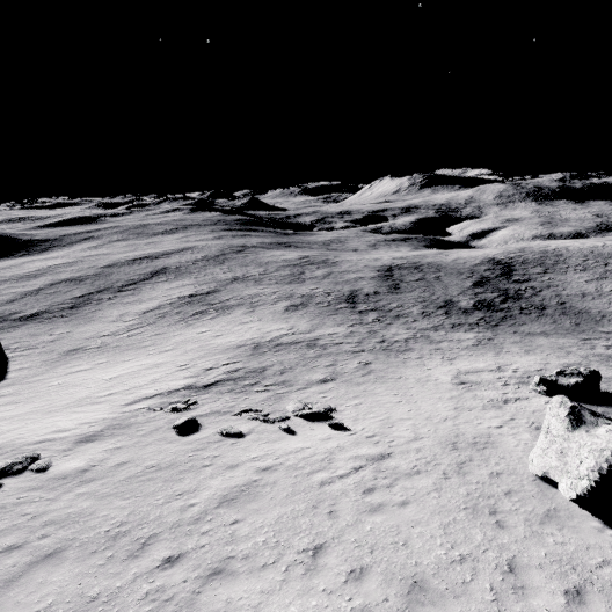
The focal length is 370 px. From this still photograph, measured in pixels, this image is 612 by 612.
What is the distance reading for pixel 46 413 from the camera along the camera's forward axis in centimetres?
1956

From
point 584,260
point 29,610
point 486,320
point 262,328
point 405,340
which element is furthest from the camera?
point 584,260

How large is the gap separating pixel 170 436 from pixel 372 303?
3403cm

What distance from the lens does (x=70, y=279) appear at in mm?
72154

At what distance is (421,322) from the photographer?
128ft

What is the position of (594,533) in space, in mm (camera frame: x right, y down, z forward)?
(6733, 5353, 8588)

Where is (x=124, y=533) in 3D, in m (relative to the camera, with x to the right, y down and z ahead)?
(-4.57, 5.75, 9.10)

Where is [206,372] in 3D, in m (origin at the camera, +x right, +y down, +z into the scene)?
(-6.78, 4.62, 25.11)

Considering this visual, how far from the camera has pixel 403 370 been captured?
2462 centimetres

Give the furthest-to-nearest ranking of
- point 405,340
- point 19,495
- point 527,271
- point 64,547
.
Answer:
point 527,271, point 405,340, point 19,495, point 64,547

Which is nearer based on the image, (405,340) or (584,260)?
(405,340)

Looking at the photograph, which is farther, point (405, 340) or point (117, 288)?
point (117, 288)

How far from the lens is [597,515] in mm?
9237

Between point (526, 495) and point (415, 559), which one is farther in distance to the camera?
point (526, 495)

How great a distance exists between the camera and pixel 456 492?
10316 millimetres

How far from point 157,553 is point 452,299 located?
44679 mm

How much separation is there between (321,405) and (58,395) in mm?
17237

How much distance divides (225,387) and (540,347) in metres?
27.3

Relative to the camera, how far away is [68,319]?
167 ft

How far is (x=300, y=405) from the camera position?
1823 cm

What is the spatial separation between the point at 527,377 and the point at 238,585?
867 inches

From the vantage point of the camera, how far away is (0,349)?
37311mm

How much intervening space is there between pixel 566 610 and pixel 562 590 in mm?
454
